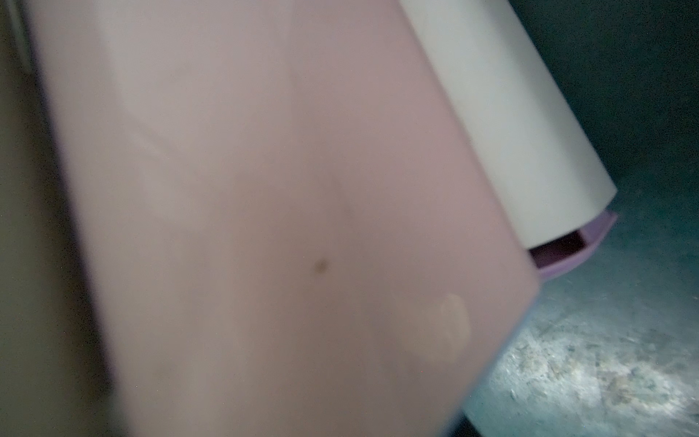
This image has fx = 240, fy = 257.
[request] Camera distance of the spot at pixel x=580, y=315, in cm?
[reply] 11.6 cm.
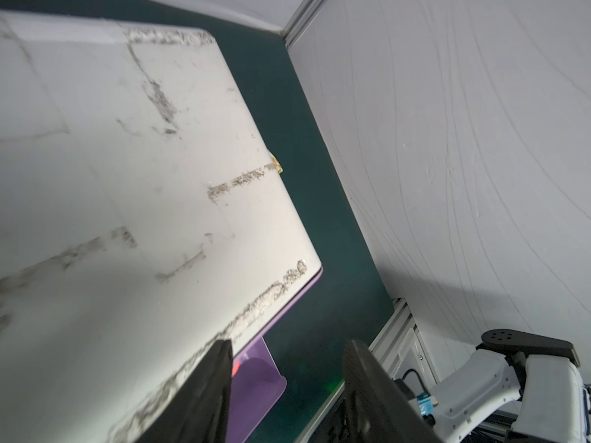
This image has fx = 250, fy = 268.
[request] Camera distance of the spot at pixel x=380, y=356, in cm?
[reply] 55.9 cm.
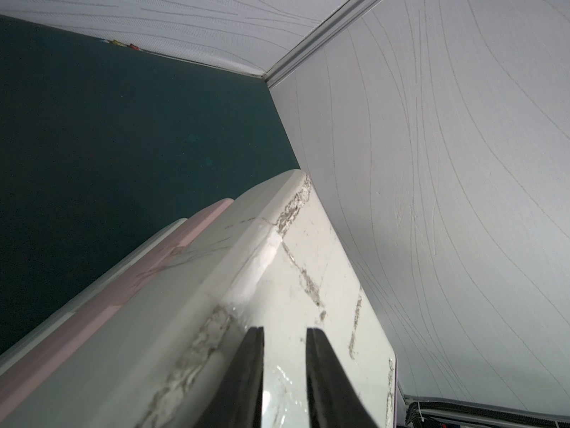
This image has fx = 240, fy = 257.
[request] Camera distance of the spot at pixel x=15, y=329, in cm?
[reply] 19.6 cm.
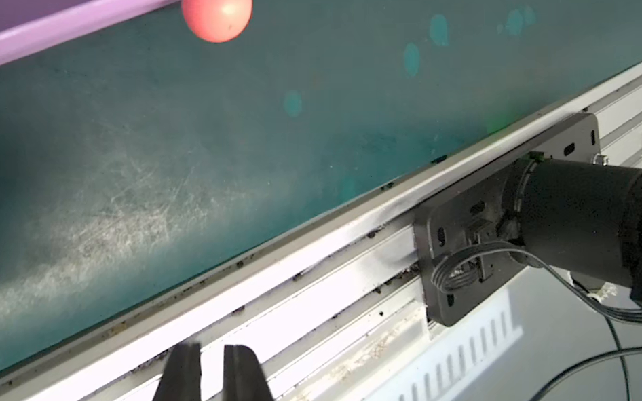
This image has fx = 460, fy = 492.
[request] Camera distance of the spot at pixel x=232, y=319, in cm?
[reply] 21.3 cm.
